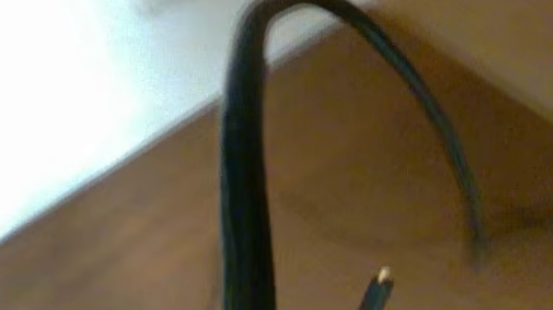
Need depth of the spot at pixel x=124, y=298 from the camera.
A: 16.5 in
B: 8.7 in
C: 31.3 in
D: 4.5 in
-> A: 16.5 in
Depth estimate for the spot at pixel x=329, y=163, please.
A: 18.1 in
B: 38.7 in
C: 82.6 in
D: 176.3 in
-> A: 18.1 in
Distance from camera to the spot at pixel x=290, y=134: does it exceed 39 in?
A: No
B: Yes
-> A: No
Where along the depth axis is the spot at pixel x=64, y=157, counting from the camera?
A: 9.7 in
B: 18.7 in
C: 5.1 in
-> B: 18.7 in
